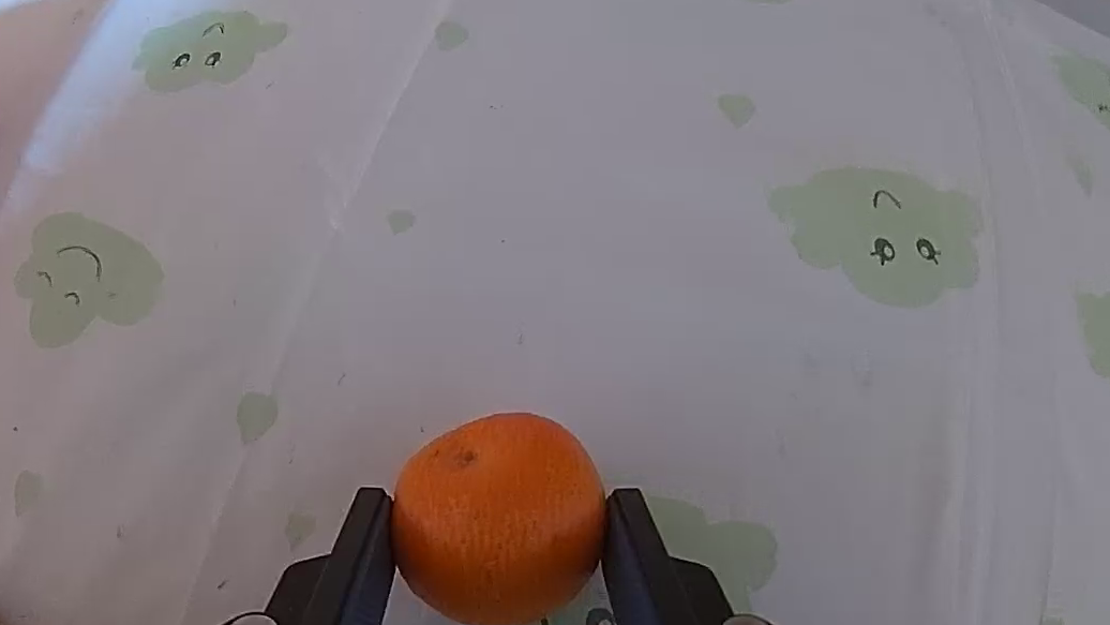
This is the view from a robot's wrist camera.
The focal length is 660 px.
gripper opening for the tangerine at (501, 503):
3.9 cm
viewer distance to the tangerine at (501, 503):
10.3 cm
